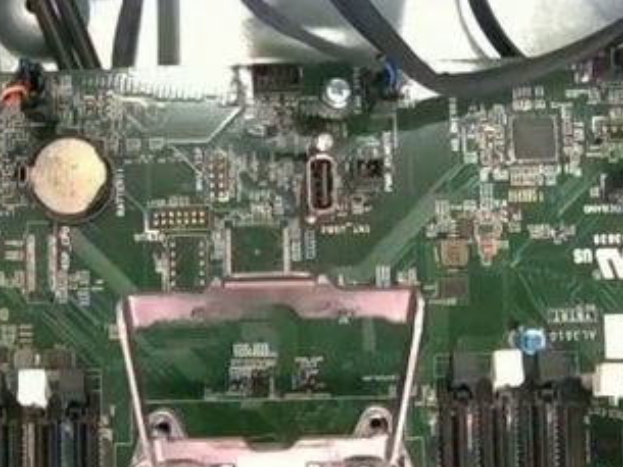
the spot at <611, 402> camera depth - 19.4 cm
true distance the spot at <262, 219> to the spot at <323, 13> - 6.5 cm
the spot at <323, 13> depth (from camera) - 23.6 cm
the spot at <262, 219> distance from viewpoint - 21.4 cm
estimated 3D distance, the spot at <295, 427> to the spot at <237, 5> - 12.0 cm
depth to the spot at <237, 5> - 23.5 cm
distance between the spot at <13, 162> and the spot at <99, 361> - 5.8 cm
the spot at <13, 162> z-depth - 21.1 cm
